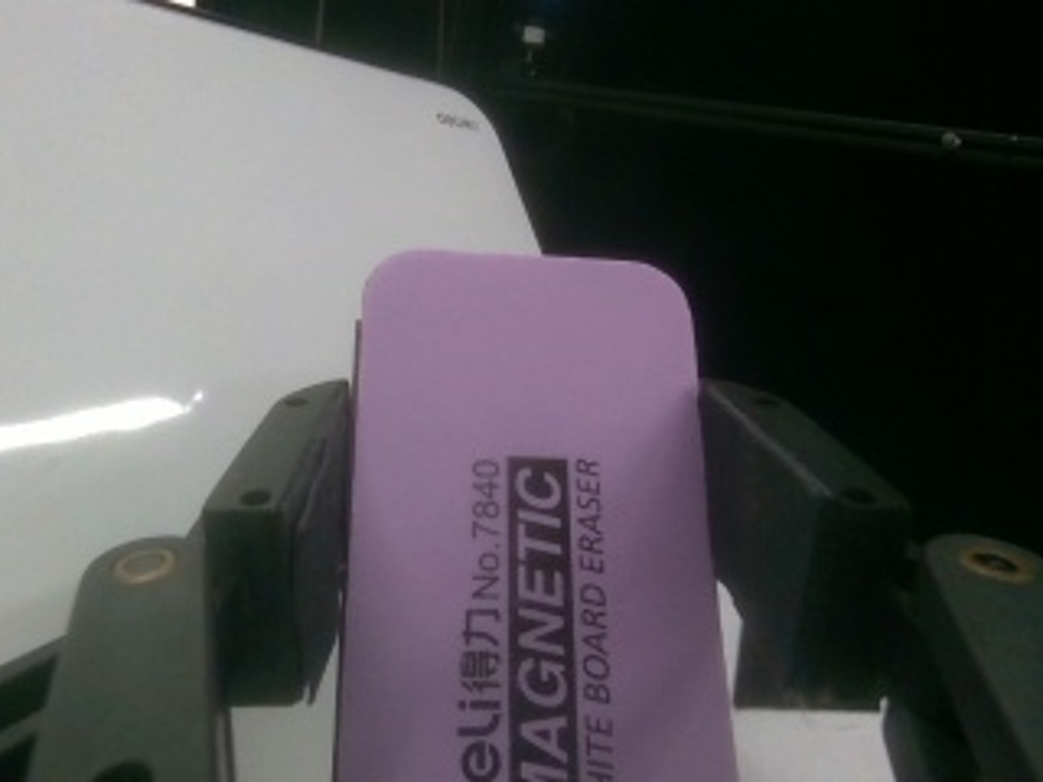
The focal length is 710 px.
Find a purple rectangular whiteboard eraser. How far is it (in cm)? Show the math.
Pixel: (536, 659)
Edge pixels: (353, 518), (705, 518)
Size in the image = 705 - 353 = 352 px
True size ≈ 4.3 cm
Distance from the camera = focal length · true size / size in the image = 710 · 4.3 / 352 = 8.7 cm
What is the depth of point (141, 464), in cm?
18.2
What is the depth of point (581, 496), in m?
0.09
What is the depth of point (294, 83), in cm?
27.3
